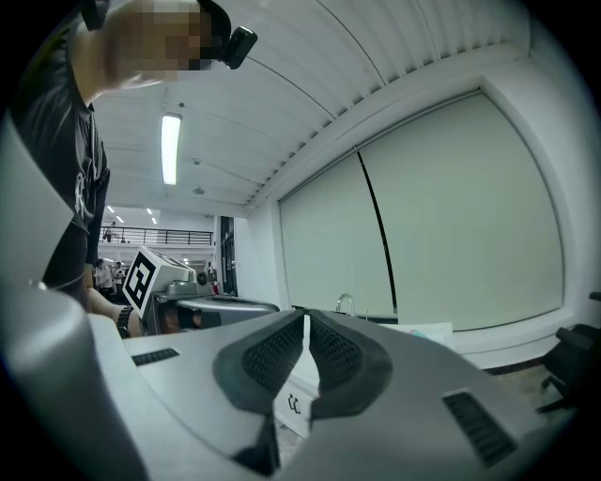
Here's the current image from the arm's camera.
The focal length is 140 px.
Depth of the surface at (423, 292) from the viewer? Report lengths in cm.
107.3 centimeters
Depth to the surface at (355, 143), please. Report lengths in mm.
1539 millimeters
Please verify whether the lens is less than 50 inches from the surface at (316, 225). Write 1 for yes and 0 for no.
0
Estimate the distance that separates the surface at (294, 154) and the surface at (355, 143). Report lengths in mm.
968 millimeters
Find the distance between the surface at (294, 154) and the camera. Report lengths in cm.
204.7 centimeters
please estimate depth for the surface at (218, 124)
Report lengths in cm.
126.0 centimeters
